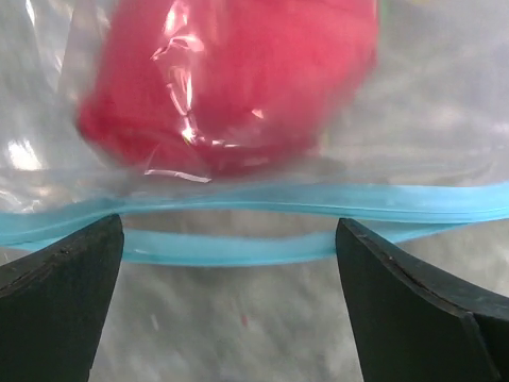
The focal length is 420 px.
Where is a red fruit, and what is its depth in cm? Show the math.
Pixel: (235, 51)
Edge pixels: (118, 7), (352, 93)
Apparent span = √((352 - 118)² + (93 - 7)²) = 249 px
Real span ≈ 12.4 cm
Distance = focal length · real span / apparent span = 420 · 12.4 / 249 = 20.9 cm
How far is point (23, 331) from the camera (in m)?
0.09
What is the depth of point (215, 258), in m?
0.20
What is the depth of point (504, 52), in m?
0.23
